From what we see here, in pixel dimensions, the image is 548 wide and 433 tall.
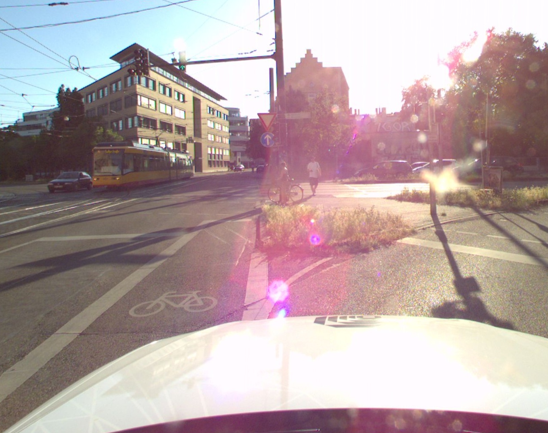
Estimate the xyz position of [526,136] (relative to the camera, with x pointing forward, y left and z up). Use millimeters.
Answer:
(42080, -28822, 8758)

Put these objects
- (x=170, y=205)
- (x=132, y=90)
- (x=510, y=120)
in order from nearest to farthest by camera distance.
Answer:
(x=170, y=205) → (x=510, y=120) → (x=132, y=90)

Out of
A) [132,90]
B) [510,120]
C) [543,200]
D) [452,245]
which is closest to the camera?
[452,245]

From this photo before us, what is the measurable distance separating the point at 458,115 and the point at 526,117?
1288 cm

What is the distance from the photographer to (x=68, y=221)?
42.9ft

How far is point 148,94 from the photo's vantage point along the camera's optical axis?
74022 mm

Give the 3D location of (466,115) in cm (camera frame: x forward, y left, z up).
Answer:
(3796, -1949, 991)

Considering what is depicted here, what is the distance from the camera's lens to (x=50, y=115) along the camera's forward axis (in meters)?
74.9

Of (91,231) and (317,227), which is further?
(91,231)

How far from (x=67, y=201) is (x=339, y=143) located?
94.2 ft

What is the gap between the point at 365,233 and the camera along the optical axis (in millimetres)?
8145

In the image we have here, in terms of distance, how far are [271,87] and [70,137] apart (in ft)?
141

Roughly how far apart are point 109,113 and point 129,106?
30.6 ft

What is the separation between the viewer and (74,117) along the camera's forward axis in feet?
233

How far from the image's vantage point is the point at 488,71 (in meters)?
52.6

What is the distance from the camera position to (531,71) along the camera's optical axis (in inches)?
1696

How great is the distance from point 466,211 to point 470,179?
12889 mm

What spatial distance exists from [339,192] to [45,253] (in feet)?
45.3

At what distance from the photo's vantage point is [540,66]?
44617 mm

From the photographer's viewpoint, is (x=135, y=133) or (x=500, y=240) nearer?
(x=500, y=240)

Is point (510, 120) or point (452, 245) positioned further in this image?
point (510, 120)

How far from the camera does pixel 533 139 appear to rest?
134ft

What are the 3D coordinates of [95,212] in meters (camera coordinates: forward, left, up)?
(15.59, 6.00, 0.23)
